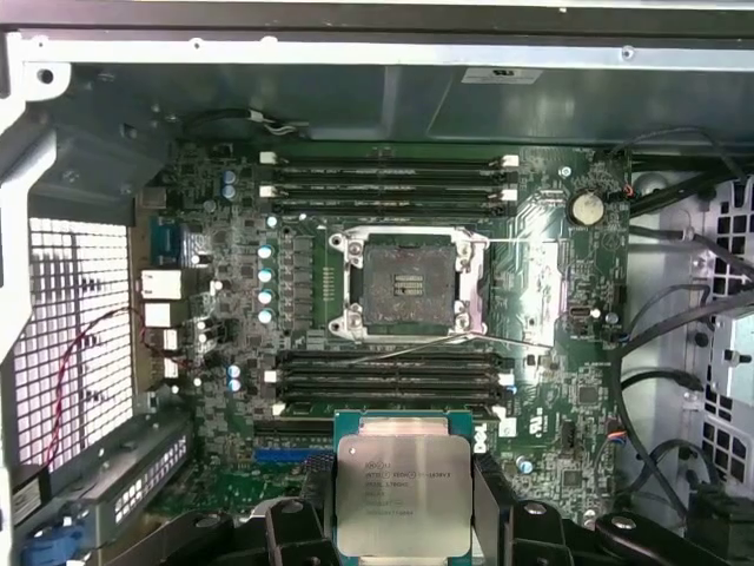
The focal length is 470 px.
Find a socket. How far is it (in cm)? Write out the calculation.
Pixel: (407, 283)
Edge pixels: (343, 284), (478, 284)
Apparent size = 478 - 343 = 135 px
Actual size ≈ 8.6 cm
Distance from the camera = focal length * actual size / apparent size = 470 * 8.6 / 135 = 29.9 cm
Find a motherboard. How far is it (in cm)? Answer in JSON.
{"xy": [224, 270], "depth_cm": 30.2}
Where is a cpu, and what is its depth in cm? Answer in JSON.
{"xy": [402, 493], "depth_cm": 14.7}
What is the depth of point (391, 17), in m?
0.146
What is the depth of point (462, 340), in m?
0.306
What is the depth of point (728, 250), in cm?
29.7
